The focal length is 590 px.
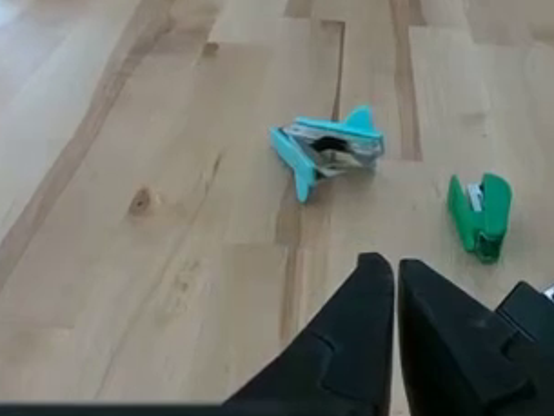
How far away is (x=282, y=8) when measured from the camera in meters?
0.372

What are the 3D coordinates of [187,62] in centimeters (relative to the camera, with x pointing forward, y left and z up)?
(31.5, 4.6, 7.7)

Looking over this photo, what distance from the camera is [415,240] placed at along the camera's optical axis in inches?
8.45

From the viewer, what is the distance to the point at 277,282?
200 mm

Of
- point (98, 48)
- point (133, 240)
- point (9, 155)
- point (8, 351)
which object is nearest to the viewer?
point (8, 351)

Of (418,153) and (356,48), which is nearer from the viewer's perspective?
(418,153)

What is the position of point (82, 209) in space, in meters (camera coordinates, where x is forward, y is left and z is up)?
(0.228, 0.071, 0.000)

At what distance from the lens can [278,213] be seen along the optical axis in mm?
226

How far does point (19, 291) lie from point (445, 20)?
291mm

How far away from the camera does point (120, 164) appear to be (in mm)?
249

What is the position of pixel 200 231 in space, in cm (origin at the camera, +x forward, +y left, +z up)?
(21.9, 2.7, -0.8)

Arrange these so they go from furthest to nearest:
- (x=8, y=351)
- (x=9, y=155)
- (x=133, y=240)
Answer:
(x=9, y=155) → (x=133, y=240) → (x=8, y=351)

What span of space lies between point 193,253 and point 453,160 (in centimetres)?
12.0

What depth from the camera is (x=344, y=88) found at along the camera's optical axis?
0.298 m

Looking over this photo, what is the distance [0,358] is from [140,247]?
5.5 cm

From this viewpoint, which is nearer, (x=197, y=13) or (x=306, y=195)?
(x=306, y=195)

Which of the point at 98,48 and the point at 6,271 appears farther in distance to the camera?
the point at 98,48

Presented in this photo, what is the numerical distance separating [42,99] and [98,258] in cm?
11.5

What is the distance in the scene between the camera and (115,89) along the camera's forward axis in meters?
0.294

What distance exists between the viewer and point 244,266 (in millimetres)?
206

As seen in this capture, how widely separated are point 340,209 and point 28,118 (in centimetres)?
14.9

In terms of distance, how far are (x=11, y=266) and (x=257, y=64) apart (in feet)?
0.538

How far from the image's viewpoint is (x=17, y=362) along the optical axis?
17.9cm
